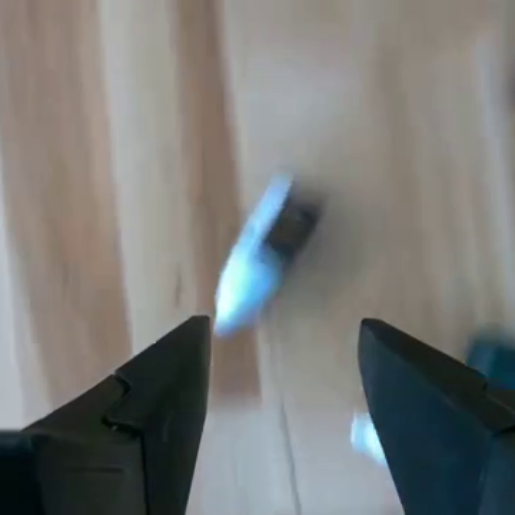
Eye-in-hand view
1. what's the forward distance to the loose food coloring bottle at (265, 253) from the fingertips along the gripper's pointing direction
3.8 centimetres.
